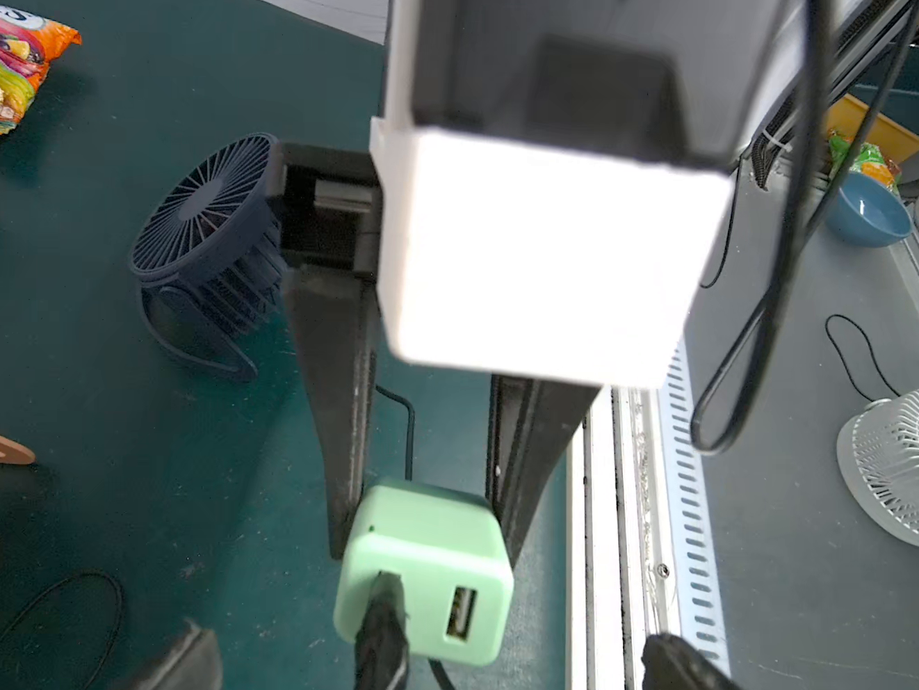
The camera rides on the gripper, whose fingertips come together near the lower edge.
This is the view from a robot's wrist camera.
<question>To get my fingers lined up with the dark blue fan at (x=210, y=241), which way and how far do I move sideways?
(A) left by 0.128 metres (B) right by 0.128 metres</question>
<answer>A</answer>
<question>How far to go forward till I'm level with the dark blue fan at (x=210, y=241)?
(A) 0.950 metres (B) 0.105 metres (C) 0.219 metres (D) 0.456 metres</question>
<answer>C</answer>
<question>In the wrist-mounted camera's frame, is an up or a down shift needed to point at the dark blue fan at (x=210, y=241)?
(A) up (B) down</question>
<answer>A</answer>
